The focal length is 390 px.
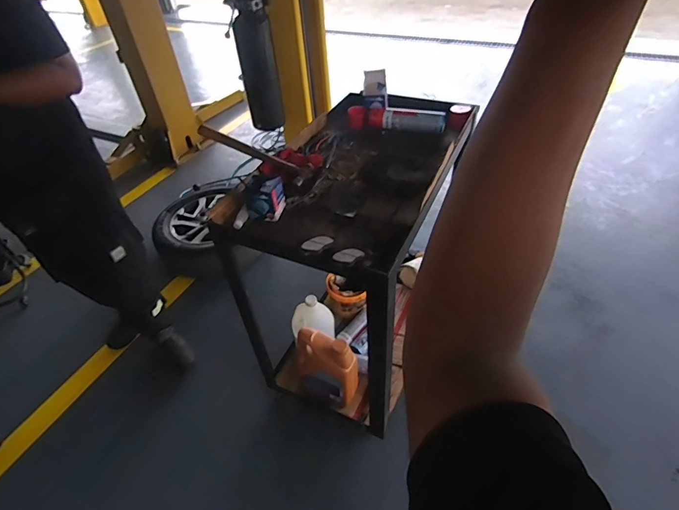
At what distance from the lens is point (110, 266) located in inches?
50.57

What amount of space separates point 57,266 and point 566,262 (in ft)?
6.509

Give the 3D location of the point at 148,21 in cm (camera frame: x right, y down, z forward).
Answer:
(-104.4, -127.3, 212.1)

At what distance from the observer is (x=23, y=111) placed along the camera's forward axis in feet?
3.368

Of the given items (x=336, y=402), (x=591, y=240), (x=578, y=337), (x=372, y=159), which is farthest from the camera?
(x=591, y=240)

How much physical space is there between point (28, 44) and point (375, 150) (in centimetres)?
90.3

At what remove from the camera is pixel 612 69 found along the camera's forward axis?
8.46 inches

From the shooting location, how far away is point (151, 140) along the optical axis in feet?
8.495

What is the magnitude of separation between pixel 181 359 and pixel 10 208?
0.747 meters

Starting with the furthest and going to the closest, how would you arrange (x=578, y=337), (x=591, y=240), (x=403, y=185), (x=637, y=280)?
(x=591, y=240) → (x=637, y=280) → (x=578, y=337) → (x=403, y=185)

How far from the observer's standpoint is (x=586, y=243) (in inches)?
71.48

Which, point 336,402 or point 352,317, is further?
point 352,317

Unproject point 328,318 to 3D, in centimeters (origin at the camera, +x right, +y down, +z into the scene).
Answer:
(-3.8, 22.3, 138.0)

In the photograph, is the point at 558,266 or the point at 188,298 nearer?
the point at 188,298

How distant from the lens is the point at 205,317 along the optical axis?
63.72 inches

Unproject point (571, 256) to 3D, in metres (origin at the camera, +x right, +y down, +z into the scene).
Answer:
(1.038, 0.005, 1.753)

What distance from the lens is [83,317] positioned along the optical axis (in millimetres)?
1951

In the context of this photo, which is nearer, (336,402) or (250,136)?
(336,402)

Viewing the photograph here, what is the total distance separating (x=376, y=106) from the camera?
1.223 m

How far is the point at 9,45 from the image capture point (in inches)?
36.58

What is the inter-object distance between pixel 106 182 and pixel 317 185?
73.0cm

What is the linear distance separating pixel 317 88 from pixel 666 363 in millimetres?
1854

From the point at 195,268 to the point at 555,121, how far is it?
1751 millimetres
